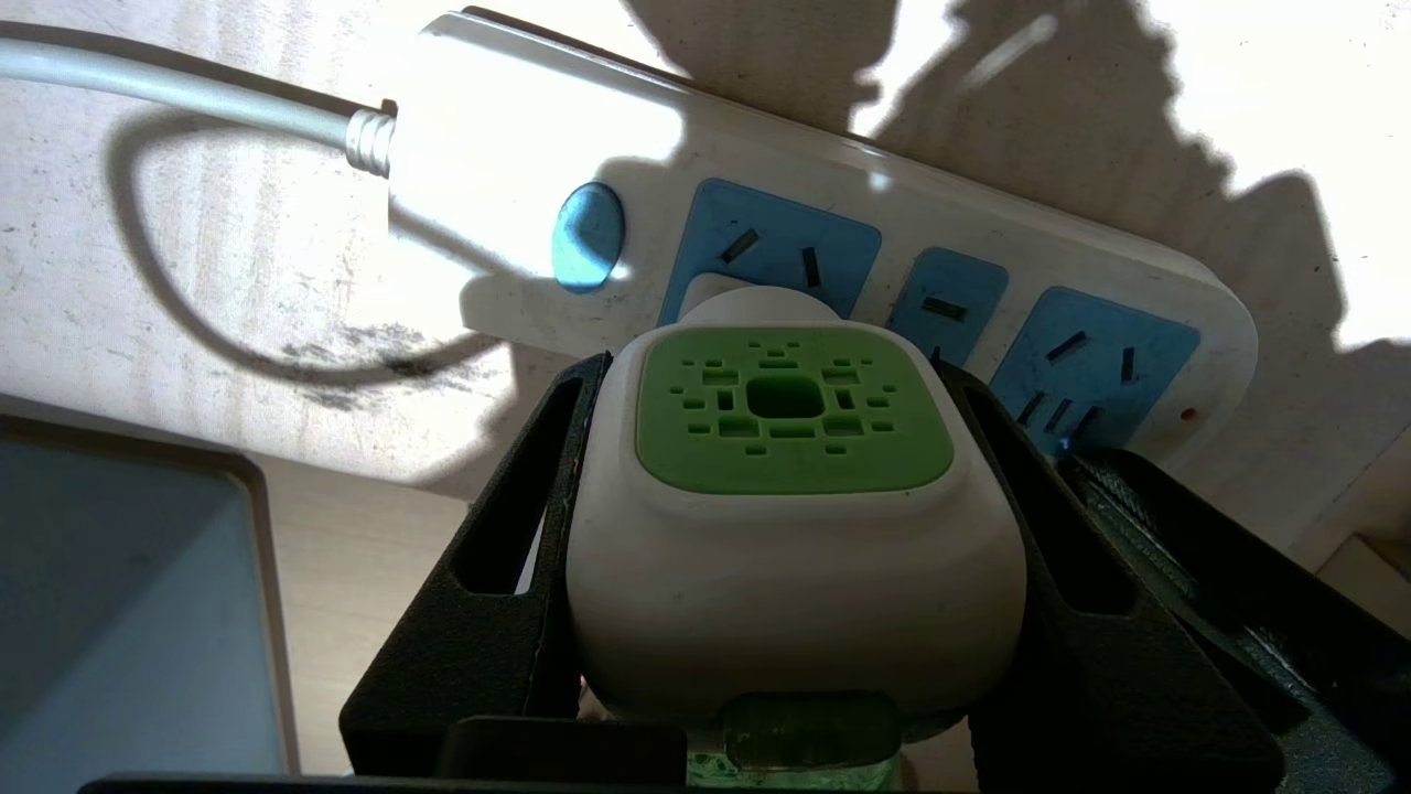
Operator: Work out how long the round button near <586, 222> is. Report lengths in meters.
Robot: Maybe 0.021 meters.
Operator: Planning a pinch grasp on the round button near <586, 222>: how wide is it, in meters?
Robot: I'd put it at 0.013 meters.
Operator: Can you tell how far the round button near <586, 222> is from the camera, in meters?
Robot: Maybe 0.132 meters.
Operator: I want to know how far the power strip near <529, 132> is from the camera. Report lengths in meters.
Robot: Its depth is about 0.125 meters.
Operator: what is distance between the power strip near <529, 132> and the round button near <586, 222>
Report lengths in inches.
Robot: Just about 0.7 inches.
